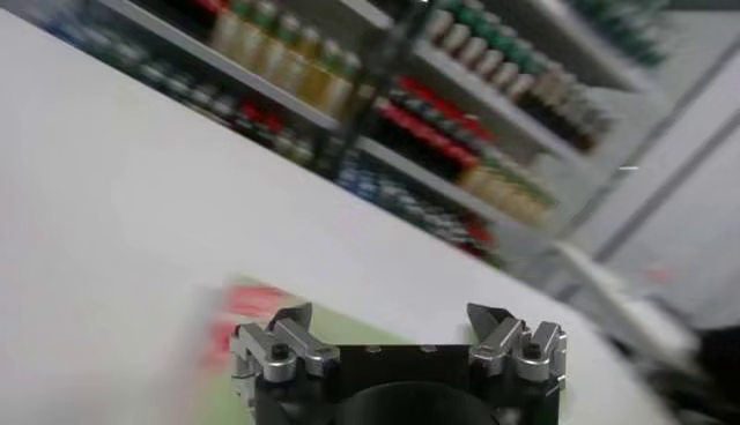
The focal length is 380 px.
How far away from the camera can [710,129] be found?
7.256 feet

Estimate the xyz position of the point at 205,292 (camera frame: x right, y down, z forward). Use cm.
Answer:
(-13.0, 5.8, 29.9)

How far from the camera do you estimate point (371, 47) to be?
1272mm

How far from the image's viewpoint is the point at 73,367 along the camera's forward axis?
20.6cm

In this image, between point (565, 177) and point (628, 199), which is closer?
point (565, 177)

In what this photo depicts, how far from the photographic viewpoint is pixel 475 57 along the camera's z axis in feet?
4.282

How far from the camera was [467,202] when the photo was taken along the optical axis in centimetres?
149.1

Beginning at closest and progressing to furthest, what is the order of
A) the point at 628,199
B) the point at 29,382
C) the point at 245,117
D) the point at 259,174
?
the point at 29,382, the point at 259,174, the point at 245,117, the point at 628,199

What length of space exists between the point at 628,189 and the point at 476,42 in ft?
5.460

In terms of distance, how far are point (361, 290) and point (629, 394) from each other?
0.520m

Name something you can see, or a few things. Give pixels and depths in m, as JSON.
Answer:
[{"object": "blurred green cloth", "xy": [347, 329], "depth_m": 0.357}]

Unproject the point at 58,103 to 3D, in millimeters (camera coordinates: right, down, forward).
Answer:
(-315, -116, 381)

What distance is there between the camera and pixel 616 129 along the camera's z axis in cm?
151.6

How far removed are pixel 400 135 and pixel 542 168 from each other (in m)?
0.833

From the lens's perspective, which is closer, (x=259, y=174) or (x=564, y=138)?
(x=259, y=174)

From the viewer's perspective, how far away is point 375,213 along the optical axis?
2.050 feet

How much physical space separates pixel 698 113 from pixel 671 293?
4.569 ft

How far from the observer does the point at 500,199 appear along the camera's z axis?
1539mm
